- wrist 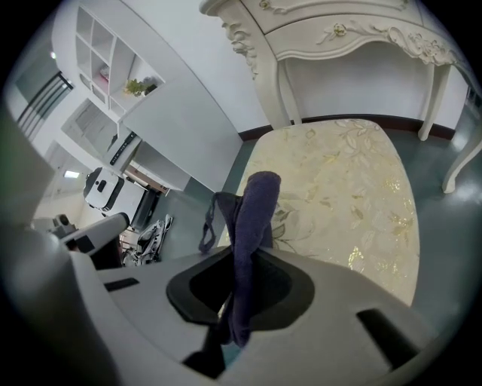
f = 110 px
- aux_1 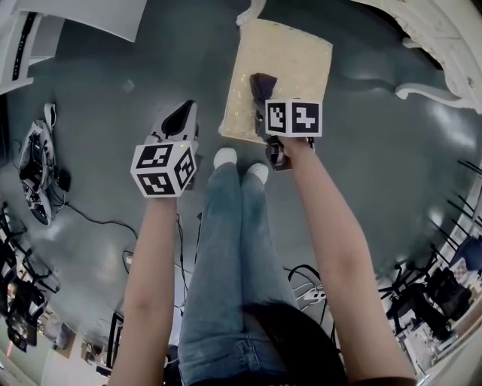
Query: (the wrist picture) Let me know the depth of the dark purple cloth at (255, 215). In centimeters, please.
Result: Approximately 10 cm.
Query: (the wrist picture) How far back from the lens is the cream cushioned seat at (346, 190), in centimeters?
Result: Approximately 10 cm.
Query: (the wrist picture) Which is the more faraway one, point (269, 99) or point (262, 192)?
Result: Point (269, 99).
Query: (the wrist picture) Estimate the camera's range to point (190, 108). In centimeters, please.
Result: Approximately 60 cm.
